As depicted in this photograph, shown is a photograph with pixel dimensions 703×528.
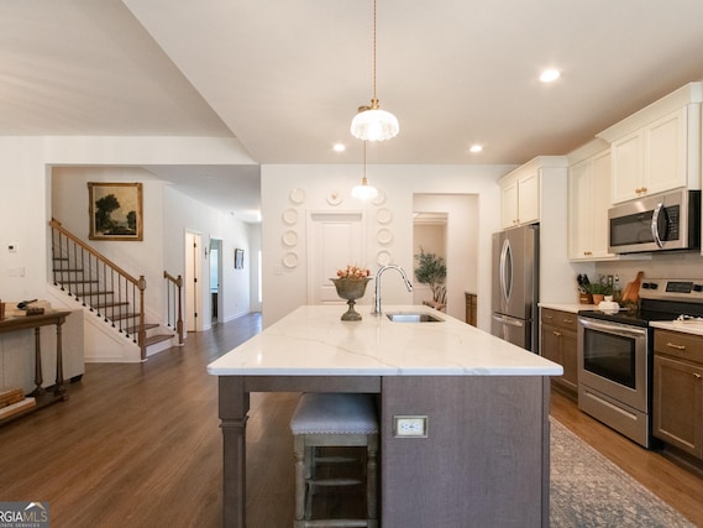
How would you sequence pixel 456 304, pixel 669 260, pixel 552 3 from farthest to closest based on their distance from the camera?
pixel 456 304
pixel 669 260
pixel 552 3

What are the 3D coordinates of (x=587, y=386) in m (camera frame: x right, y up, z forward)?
(1.94, -1.00, 2.90)

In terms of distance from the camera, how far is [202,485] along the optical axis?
2047mm

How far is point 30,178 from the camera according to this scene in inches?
179

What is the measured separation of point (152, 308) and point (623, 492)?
620 cm

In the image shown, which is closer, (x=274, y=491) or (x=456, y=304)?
(x=274, y=491)

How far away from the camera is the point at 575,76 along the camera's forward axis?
2479mm

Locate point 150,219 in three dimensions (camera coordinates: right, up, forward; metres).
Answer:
(-3.16, 0.70, 5.85)

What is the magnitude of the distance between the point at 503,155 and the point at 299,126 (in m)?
2.48

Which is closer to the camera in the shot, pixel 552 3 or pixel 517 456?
pixel 517 456

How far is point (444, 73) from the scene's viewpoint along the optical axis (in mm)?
2499

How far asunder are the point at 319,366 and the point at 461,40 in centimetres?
204

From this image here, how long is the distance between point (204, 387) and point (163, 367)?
119 cm

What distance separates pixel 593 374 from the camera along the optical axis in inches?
111

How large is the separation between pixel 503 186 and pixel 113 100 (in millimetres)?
4355

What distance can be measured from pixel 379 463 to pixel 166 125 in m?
4.21

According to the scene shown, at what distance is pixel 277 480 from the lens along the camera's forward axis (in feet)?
6.77

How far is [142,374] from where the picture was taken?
4.37 meters

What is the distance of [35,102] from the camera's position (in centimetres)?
357

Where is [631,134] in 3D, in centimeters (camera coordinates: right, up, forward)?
(219, 101, 274)

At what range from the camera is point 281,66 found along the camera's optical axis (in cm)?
243

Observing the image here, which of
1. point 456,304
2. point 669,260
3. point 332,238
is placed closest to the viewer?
point 669,260

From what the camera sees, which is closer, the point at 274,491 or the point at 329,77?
the point at 274,491
